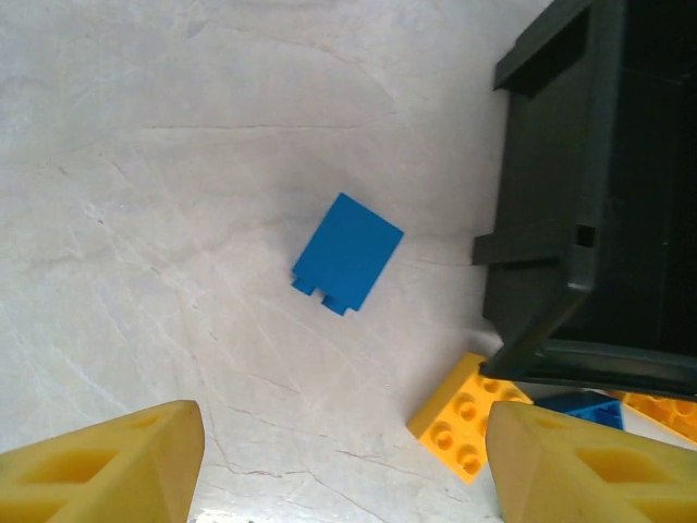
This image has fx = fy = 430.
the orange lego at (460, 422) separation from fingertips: 11 centimeters
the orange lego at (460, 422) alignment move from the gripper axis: Right by 5 centimeters, then down by 7 centimeters
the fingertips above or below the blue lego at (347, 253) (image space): Below
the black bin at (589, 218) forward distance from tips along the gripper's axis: 6 centimeters
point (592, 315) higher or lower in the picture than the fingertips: Higher
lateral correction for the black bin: Right
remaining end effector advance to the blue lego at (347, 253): 9 centimeters
